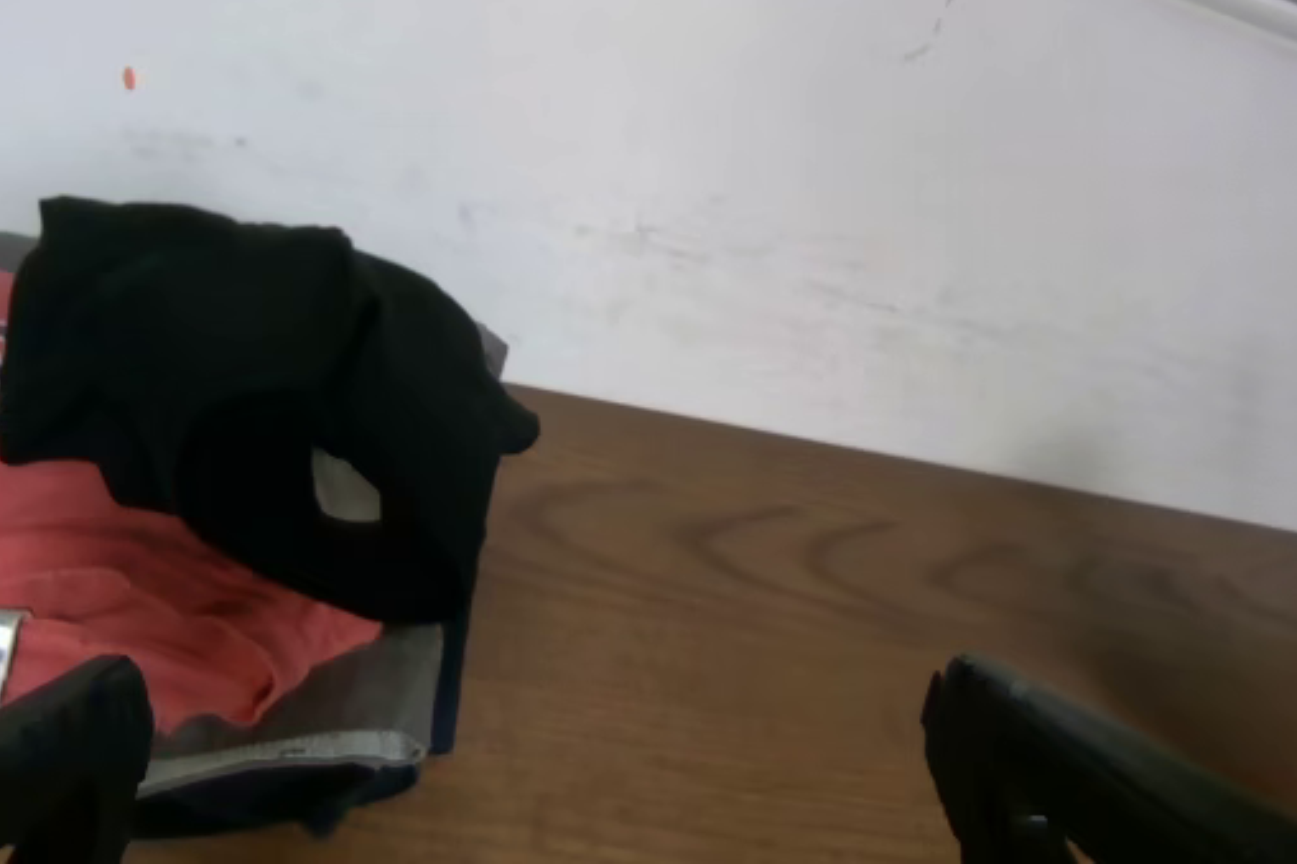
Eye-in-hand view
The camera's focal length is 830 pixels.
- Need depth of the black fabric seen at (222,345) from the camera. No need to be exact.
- That's 11 inches.
